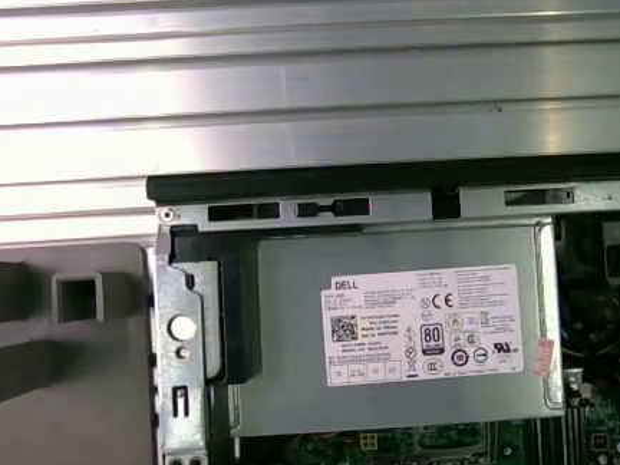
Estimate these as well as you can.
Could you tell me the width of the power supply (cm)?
7.5 centimeters
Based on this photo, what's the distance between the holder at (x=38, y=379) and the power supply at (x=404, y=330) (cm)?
26.4 centimeters
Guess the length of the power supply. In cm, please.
11.6 centimeters
